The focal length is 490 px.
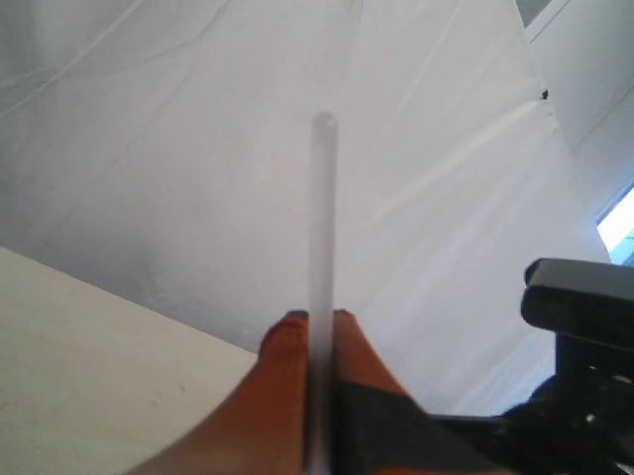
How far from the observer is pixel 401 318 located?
123.3cm

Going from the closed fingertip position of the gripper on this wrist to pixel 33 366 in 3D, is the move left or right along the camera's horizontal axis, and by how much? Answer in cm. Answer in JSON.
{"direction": "left", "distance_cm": 27.7}

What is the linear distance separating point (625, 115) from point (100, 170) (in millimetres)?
1860

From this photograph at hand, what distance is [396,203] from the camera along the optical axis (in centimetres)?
104.0

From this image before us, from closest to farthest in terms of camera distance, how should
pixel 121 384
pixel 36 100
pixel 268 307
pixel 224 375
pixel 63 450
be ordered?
1. pixel 63 450
2. pixel 121 384
3. pixel 36 100
4. pixel 224 375
5. pixel 268 307

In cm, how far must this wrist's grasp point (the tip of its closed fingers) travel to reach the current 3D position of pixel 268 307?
93.6

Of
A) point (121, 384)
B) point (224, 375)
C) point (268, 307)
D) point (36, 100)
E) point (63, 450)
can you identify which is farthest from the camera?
point (268, 307)

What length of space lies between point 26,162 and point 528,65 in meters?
0.948

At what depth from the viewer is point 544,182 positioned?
4.074 feet

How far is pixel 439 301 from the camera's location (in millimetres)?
1270

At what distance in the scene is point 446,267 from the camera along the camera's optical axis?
1.220 meters

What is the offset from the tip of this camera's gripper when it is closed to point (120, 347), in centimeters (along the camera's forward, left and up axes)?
(51.2, 25.3, -13.9)

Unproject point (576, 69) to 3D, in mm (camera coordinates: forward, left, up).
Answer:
(1594, -842, 472)

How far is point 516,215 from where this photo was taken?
1.252 m

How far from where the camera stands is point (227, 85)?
773 mm

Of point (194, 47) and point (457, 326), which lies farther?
point (457, 326)

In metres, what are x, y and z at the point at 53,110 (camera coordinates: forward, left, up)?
(0.683, 0.363, 0.146)

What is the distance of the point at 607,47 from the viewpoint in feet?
5.313

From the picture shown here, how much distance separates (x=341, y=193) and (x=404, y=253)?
266 mm

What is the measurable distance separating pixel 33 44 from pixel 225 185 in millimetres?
346

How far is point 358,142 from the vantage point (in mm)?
924

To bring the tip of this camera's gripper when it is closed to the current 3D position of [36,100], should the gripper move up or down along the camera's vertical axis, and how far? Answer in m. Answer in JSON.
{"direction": "up", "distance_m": 0.188}

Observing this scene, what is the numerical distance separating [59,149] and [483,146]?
0.830 metres

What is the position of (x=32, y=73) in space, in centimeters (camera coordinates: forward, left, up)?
(65.0, 37.4, 18.7)

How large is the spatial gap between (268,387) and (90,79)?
2.333 ft

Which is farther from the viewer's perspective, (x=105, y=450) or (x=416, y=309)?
(x=416, y=309)

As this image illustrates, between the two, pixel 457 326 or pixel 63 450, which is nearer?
pixel 63 450
